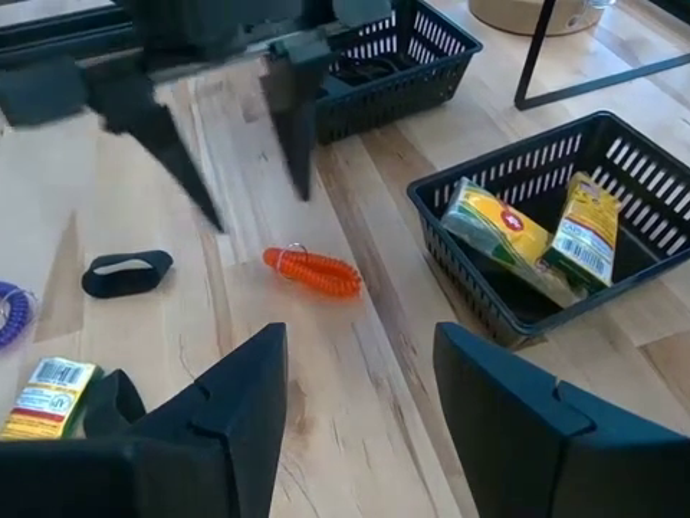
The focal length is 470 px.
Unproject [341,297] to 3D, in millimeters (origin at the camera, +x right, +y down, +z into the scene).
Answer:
(-3, 24, 299)

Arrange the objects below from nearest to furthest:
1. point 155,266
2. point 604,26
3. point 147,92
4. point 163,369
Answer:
point 147,92 → point 163,369 → point 155,266 → point 604,26

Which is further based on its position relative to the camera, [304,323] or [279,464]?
[304,323]

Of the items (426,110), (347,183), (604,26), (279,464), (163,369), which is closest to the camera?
(279,464)

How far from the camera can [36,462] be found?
34 mm

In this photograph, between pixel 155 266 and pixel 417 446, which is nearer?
pixel 417 446

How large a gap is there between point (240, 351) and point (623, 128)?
0.31 meters

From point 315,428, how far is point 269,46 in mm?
198

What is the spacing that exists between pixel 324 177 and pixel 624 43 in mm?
338

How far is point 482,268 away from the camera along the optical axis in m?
0.30

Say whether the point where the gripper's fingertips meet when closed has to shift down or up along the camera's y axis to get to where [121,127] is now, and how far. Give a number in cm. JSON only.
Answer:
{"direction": "up", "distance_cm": 7.5}

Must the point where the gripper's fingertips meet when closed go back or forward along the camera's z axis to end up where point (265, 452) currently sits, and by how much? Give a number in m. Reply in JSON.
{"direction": "back", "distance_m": 0.030}

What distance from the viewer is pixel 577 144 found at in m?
0.32

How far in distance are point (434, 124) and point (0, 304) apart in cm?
35.5

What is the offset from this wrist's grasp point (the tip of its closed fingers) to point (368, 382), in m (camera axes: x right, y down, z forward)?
(0.007, 0.051, 0.155)

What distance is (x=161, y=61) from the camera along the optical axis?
0.21 m

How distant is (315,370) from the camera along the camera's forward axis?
0.886 feet

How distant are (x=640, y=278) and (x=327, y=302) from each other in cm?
17.1

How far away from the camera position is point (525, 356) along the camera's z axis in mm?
271

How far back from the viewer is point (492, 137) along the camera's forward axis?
387mm

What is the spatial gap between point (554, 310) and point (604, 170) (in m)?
0.11

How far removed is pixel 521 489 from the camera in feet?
0.23

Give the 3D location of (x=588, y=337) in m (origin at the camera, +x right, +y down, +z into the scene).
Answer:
(0.142, 0.046, 0.277)

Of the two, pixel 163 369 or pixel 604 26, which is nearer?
pixel 163 369

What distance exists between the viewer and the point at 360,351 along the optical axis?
276mm

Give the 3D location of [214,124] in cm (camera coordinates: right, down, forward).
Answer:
(-11.7, -12.1, 41.4)

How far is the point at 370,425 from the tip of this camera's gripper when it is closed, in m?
0.16
